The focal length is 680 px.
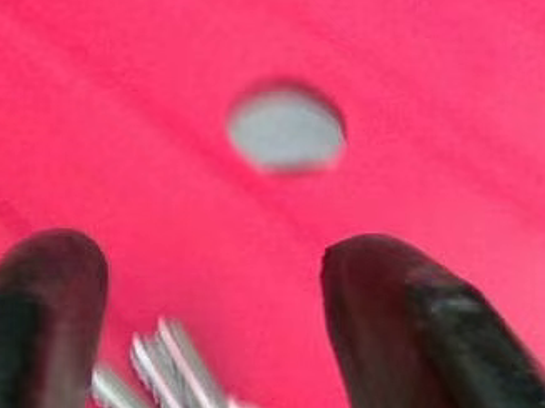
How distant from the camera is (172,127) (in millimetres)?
190

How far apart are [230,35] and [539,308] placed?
0.111m

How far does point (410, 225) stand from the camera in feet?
0.555

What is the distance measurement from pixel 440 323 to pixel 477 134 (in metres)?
0.117

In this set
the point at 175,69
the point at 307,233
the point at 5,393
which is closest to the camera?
the point at 5,393

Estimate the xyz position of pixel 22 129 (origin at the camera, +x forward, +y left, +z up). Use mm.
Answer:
(195, 74, 22)

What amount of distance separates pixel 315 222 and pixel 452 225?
33 mm

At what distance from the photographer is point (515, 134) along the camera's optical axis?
0.576ft

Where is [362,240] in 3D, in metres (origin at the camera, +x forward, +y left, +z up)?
(0.096, -0.012, -0.005)

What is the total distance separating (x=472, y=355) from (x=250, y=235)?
4.37 inches

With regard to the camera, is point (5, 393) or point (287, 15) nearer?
point (5, 393)

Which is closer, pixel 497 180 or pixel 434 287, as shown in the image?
pixel 434 287

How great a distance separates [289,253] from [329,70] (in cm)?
5.5

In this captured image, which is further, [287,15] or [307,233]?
[287,15]

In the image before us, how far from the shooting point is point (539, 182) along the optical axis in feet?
0.557

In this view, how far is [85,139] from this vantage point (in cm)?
19.1

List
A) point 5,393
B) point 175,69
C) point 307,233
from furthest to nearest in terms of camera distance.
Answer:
point 175,69
point 307,233
point 5,393

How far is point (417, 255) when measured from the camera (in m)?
0.086

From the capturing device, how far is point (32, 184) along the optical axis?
0.187 m

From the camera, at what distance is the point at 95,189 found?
184 mm

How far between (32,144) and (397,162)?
4.06 inches

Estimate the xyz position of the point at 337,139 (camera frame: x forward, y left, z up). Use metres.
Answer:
(0.183, -0.017, 0.017)

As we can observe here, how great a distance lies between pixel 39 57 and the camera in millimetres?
204
